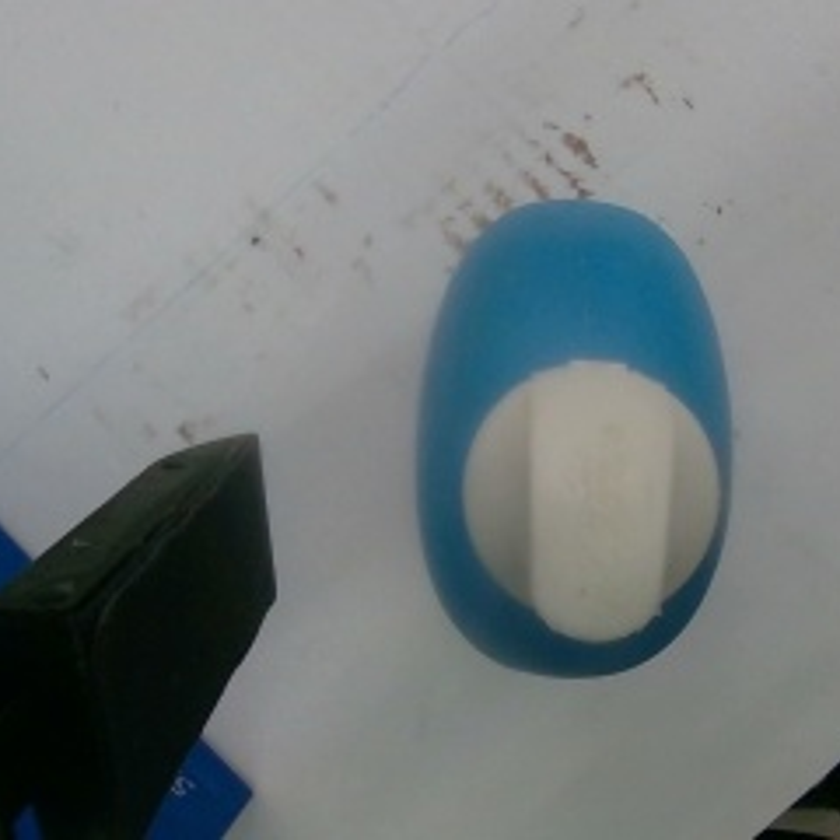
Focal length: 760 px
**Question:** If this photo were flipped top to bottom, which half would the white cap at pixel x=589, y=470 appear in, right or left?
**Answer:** right

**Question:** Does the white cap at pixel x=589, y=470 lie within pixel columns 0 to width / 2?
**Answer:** no

